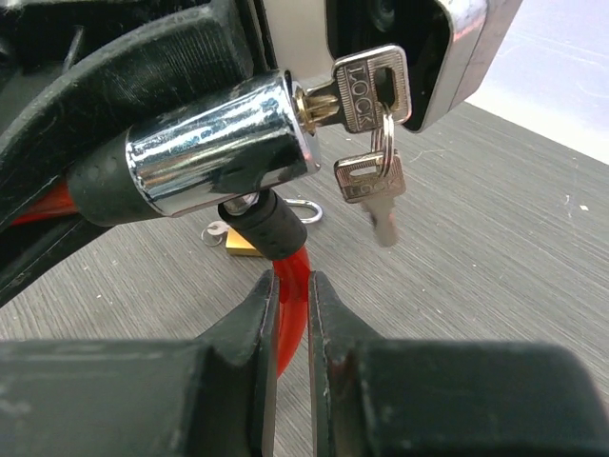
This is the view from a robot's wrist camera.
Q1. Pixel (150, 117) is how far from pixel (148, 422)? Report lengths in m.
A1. 0.075 meters

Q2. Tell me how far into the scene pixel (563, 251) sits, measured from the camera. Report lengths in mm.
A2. 339 millimeters

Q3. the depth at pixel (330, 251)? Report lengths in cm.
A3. 33.1 centimeters

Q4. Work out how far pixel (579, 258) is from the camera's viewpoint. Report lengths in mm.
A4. 334 millimeters

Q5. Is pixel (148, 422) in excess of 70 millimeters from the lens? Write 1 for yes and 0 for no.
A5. 0

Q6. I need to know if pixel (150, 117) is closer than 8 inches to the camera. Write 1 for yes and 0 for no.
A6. 1

